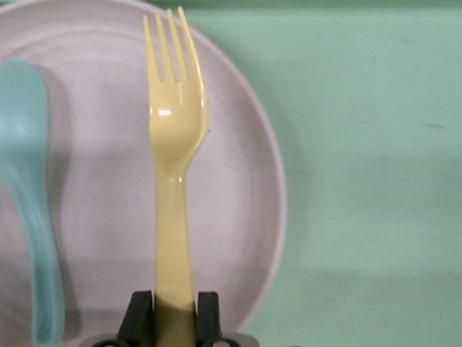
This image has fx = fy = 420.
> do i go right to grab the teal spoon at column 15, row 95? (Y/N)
N
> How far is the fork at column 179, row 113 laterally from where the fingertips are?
Right: 0.2 centimetres
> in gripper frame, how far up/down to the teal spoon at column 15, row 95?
Up: 8.7 centimetres
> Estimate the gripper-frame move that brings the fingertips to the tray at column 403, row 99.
Right: 11.0 centimetres / up: 8.5 centimetres / forward: 5.1 centimetres
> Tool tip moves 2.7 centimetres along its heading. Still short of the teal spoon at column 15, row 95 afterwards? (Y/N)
Y
